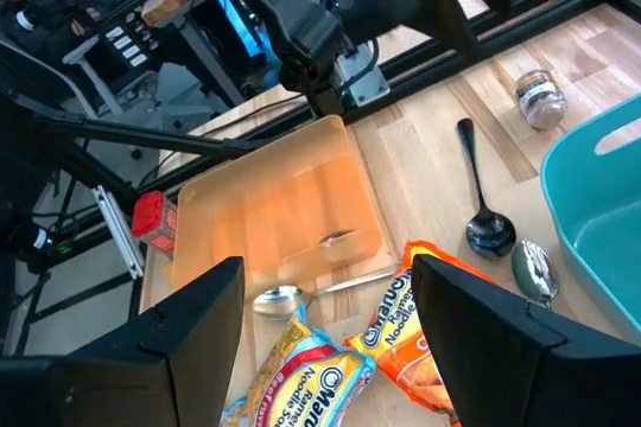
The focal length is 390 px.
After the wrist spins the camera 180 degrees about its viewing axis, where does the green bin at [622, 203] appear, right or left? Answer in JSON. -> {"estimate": "left"}
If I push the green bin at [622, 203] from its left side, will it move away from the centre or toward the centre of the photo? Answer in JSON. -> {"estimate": "away from the centre"}
